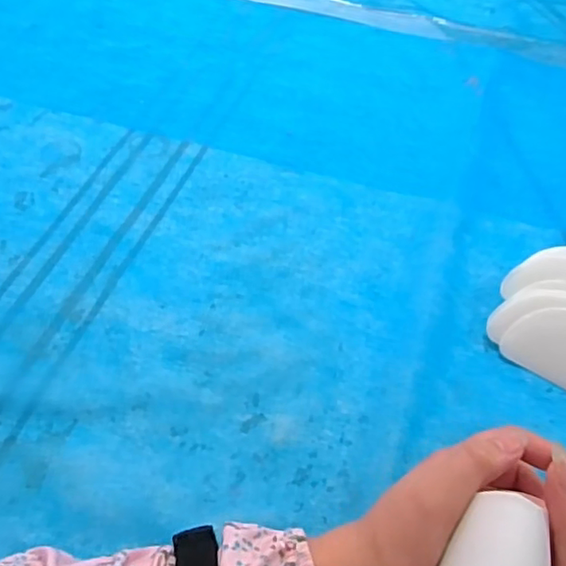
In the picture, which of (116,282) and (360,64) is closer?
(116,282)

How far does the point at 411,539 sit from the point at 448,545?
17 millimetres

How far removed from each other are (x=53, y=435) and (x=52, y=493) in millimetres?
38

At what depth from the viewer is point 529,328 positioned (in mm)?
422

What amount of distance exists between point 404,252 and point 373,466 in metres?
0.183

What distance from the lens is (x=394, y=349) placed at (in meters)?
0.425

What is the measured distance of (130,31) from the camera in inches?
26.65

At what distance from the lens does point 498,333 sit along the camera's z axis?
1.404 feet

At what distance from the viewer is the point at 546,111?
0.597m

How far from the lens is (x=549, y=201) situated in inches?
20.58

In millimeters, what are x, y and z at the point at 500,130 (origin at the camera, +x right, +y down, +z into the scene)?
(213, -149, 572)

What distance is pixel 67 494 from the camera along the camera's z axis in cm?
35.8

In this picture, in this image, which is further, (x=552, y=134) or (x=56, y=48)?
(x=56, y=48)

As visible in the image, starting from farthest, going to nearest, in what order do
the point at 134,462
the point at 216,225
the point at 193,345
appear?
the point at 216,225 > the point at 193,345 > the point at 134,462

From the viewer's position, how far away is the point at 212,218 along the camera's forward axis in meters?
0.502

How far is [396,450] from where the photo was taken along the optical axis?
0.375 meters

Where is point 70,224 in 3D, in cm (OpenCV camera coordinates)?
(-17.6, -4.8, 49.2)

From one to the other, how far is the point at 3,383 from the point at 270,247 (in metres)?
0.219

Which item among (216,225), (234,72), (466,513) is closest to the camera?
(466,513)

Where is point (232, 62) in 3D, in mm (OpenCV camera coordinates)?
(-55, -242, 645)

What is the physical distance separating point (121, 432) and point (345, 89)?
420 mm

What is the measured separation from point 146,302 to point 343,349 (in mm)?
151
